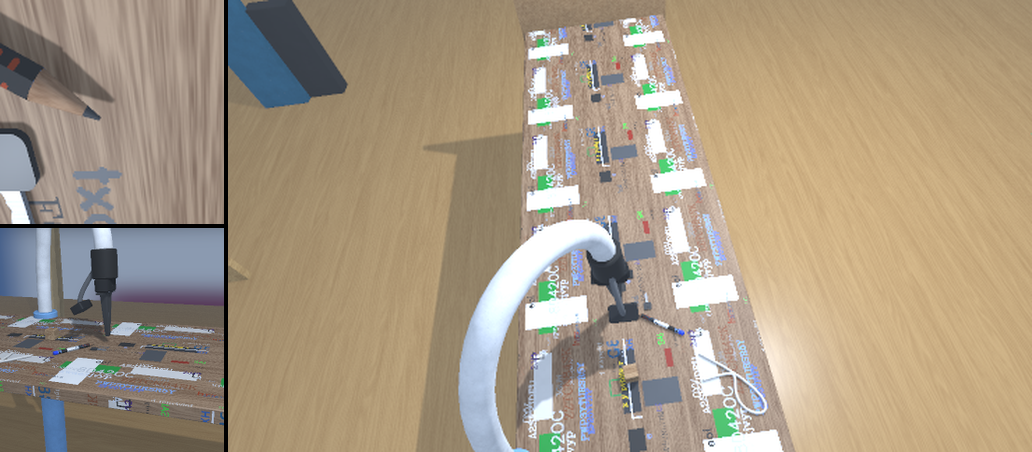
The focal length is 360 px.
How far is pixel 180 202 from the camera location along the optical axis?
107 millimetres

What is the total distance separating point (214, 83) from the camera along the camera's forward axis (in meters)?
0.091

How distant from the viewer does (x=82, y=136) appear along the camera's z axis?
10.5cm

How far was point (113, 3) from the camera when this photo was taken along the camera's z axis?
0.089 m

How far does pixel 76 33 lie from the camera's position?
94 millimetres

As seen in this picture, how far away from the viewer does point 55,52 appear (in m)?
0.097

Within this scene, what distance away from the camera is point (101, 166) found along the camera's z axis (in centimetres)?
10.7
